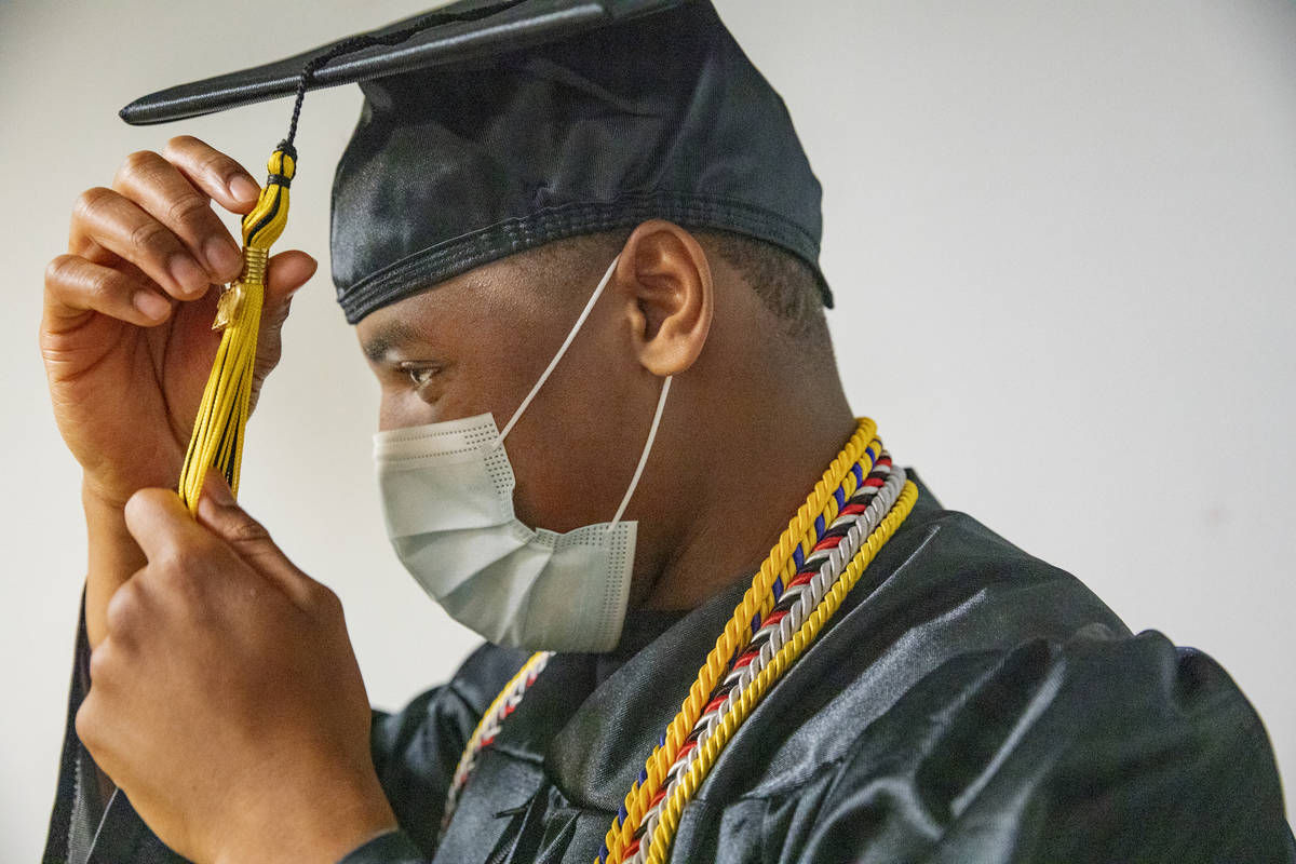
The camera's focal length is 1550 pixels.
Q: I'm wondering how far the face mask at pixel (x=490, y=537) is from the mask ear loop at pixel (x=559, y=351). No need to be exact.
A: 8 cm
